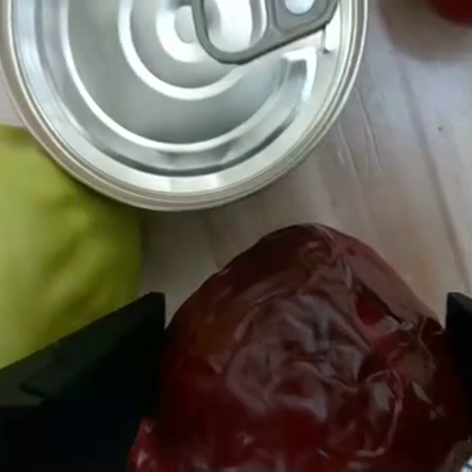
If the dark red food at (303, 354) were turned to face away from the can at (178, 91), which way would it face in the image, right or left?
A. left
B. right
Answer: B
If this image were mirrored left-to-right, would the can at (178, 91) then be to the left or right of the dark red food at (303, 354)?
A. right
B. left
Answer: A
